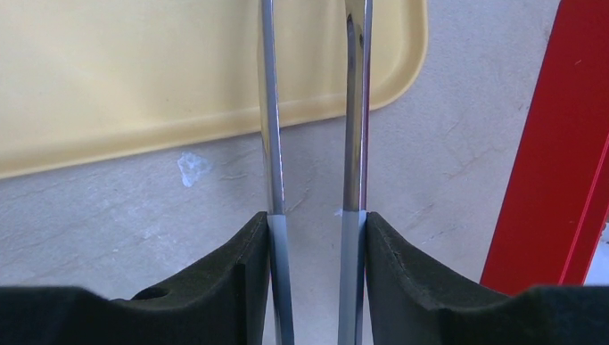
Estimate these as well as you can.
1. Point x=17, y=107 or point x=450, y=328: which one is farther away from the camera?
point x=17, y=107
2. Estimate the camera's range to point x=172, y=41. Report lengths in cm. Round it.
~18 cm
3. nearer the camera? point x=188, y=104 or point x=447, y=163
point x=188, y=104
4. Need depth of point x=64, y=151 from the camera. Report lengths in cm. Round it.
~18 cm
